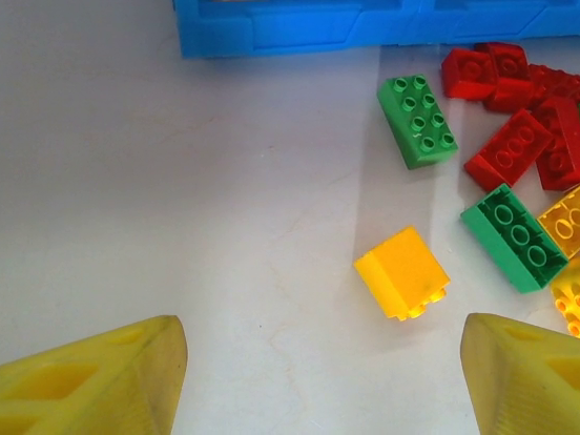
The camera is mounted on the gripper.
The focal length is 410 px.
How far is the single yellow brick from my fingertips (centimetres)? Reply in plain English.
Answer: The fingertips are 13.7 cm from the single yellow brick.
